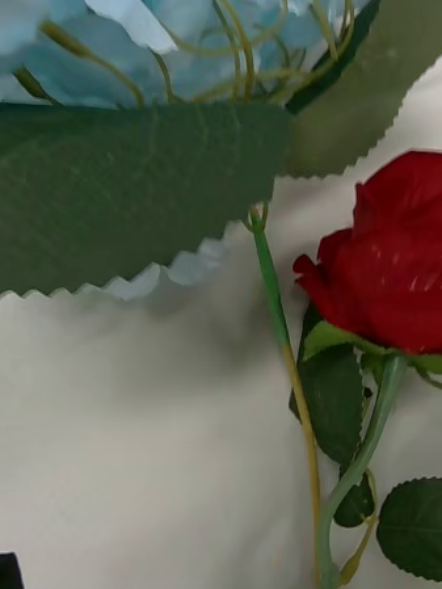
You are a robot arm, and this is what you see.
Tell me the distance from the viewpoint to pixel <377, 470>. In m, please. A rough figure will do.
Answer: 0.21 metres.
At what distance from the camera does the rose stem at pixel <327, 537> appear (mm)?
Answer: 189 millimetres.
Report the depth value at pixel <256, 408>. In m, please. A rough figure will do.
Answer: 0.20 metres.
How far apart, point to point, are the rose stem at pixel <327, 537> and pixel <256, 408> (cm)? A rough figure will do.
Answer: 6 centimetres.
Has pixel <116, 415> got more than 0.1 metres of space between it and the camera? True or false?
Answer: True.
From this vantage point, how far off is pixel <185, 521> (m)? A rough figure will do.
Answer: 0.19 metres.
